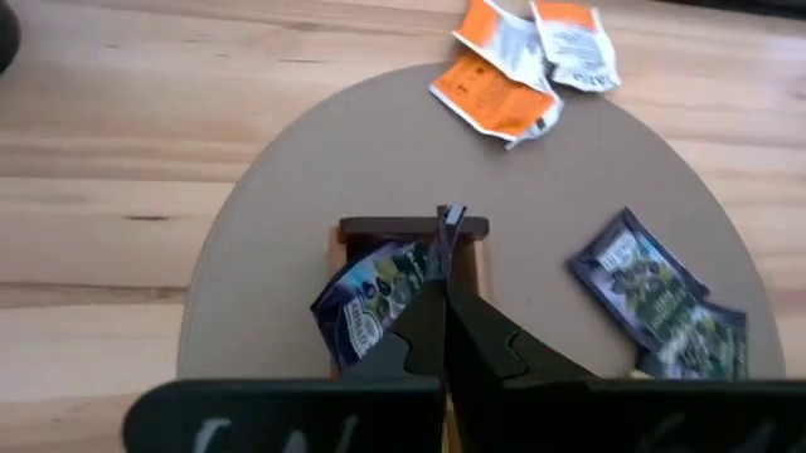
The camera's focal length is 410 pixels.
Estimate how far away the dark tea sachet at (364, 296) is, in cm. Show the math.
True span ≈ 5.6 cm
Opposite edges: (327, 343), (410, 241)
Apparent span = √((410 - 327)² + (343 - 241)²) = 132 px
Distance from the camera = focal length × true span / apparent span = 410 × 5.6 / 132 = 17.4 cm
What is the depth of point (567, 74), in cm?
29.5
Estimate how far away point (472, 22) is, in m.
0.291
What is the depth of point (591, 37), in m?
0.315
